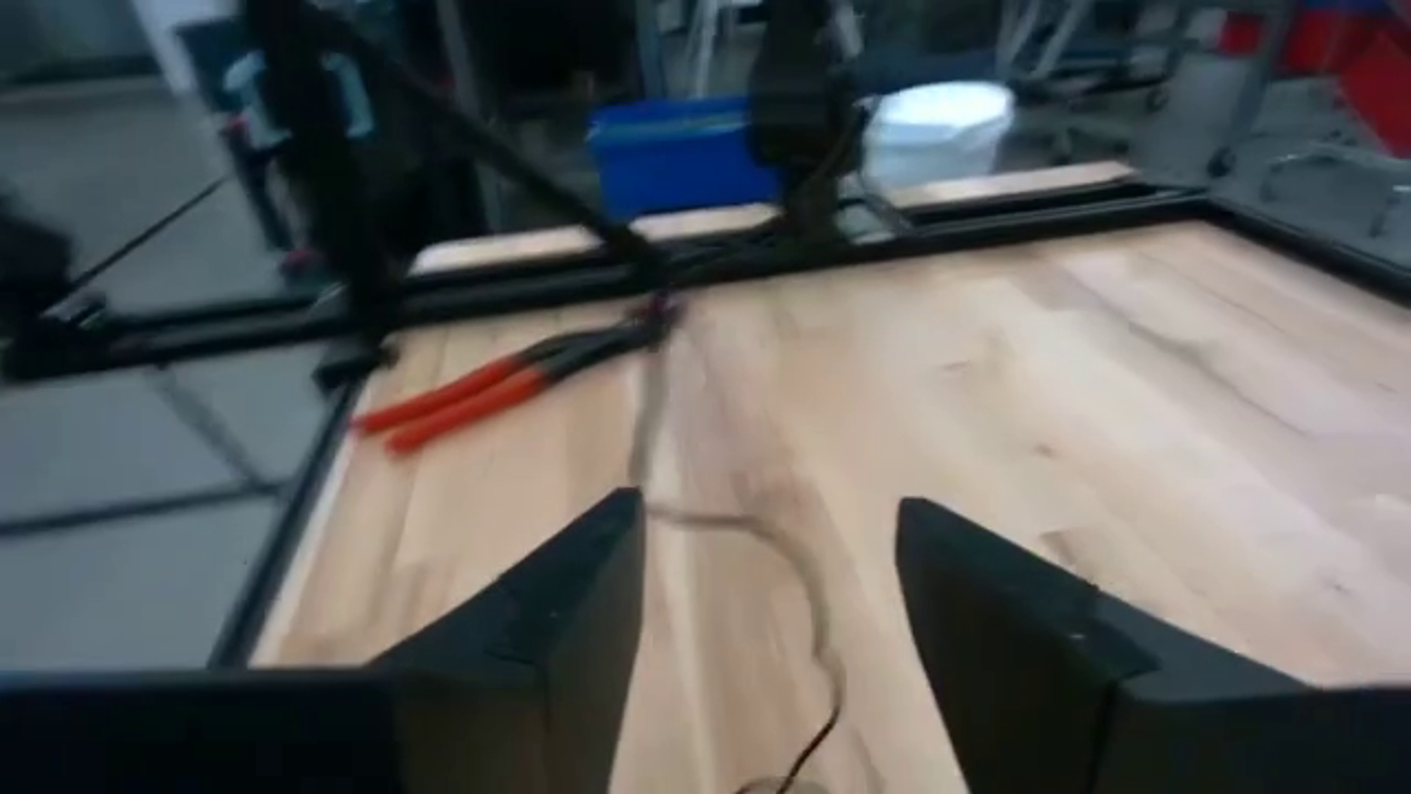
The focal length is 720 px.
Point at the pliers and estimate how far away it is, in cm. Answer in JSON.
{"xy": [521, 373], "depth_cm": 47.6}
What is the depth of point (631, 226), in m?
0.57
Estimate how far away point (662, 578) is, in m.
0.33
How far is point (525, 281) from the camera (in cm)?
60.0
